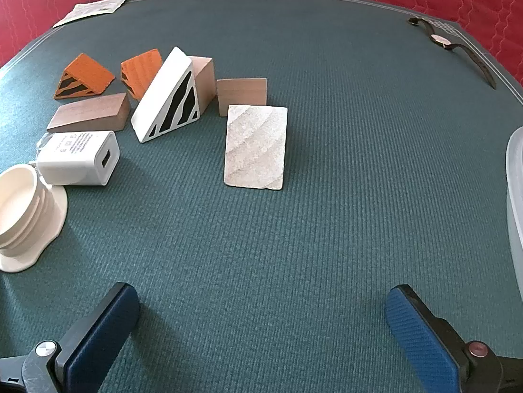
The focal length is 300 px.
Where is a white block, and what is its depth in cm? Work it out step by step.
Pixel: (256, 131)
Opposite edges: (252, 188), (258, 105)
Size in the image = sqrt((258 - 252)^2 + (188 - 105)^2) = 83 px
True size: about 4.1 cm
Distance = focal length * true size / size in the image = 300 * 4.1 / 83 = 14.8 cm
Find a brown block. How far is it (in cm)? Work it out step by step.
Pixel: (232, 90)
Opposite edges: (218, 97), (266, 94)
Size in the image = sqrt((266 - 218)^2 + (97 - 94)^2) = 48 px
True size: about 2.9 cm
Distance = focal length * true size / size in the image = 300 * 2.9 / 48 = 18.1 cm
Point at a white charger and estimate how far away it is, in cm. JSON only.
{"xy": [84, 159], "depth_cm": 13.1}
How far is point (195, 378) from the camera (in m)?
0.09
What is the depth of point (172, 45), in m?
0.26
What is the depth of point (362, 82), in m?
0.22
